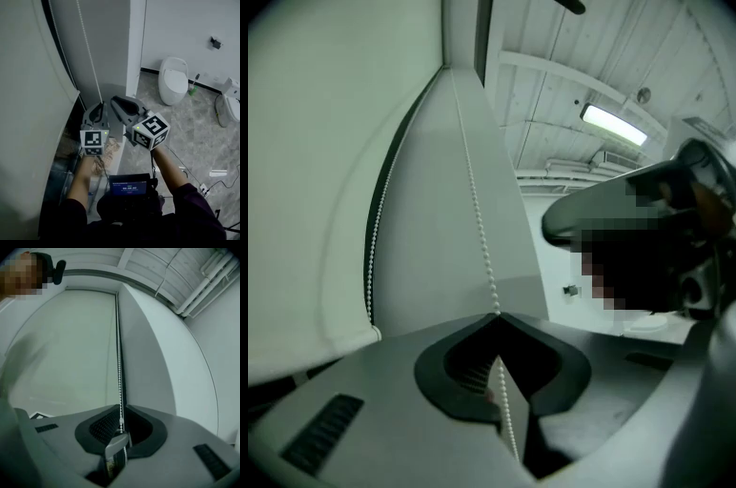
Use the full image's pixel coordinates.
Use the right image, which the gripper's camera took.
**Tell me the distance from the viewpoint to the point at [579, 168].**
Approximately 183.7 centimetres.

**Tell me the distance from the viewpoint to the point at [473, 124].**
Approximately 29.7 centimetres.

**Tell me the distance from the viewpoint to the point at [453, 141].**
Approximately 26.8 centimetres.

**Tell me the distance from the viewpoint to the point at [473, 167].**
Approximately 24.5 centimetres.

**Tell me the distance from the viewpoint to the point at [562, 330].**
Approximately 7.2 centimetres.

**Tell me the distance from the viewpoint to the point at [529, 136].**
Approximately 149.8 centimetres.

